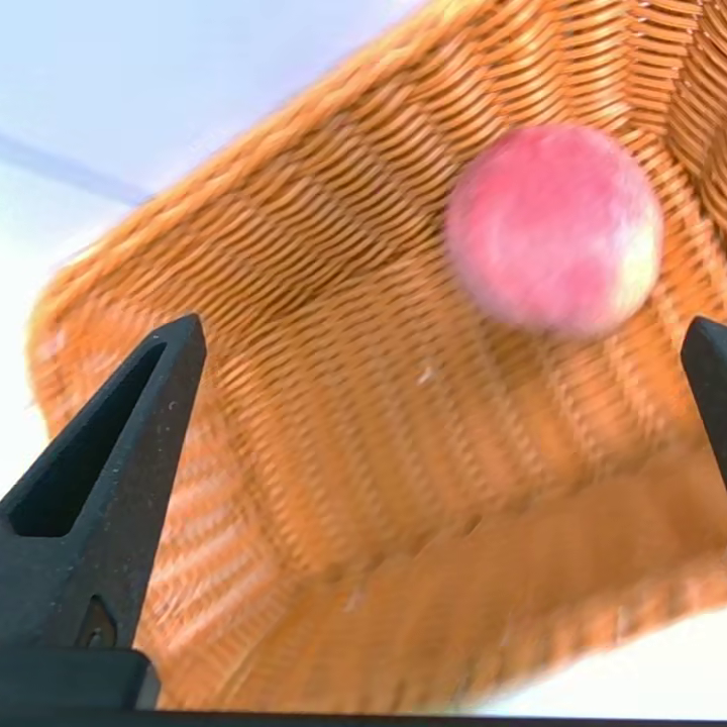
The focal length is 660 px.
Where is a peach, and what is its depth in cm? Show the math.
Location: (554, 227)
Edges: (535, 330), (573, 124)
Span in pixels = √((573 - 535)² + (330 - 124)²) = 209 px
Actual span ≈ 7.0 cm
Distance = focal length × actual span / span in pixels = 660 × 7.0 / 209 = 22.1 cm
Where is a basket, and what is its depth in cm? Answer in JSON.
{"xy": [339, 253], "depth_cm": 28.9}
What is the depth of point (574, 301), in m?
0.217
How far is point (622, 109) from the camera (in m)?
0.255
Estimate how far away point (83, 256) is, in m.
0.262
